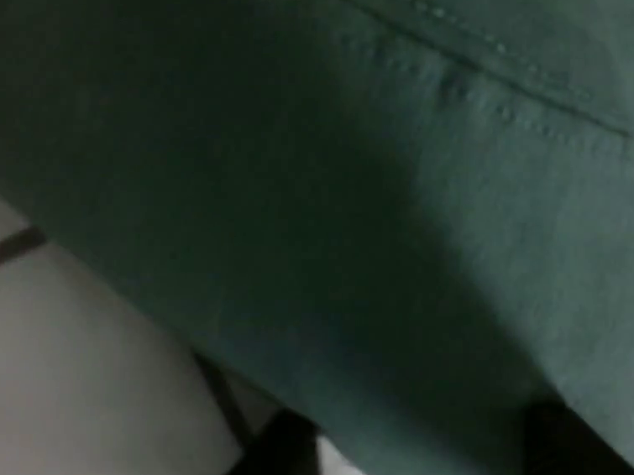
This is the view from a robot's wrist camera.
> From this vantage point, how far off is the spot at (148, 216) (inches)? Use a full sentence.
The estimated depth of the spot at (148, 216) from the camera is 3.8 inches.
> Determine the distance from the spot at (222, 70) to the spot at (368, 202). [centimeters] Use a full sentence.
The real-world distance between the spot at (222, 70) and the spot at (368, 202) is approximately 2.7 centimeters.
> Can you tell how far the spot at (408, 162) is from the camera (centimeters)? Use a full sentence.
From the viewpoint of this photo, the spot at (408, 162) is 10.6 centimeters away.
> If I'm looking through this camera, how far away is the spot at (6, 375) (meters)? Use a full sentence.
From the lens, the spot at (6, 375) is about 0.102 meters away.
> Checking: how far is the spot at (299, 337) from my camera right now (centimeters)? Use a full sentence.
The distance between the lens and the spot at (299, 337) is 10.9 centimeters.
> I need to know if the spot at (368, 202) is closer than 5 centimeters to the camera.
Nope
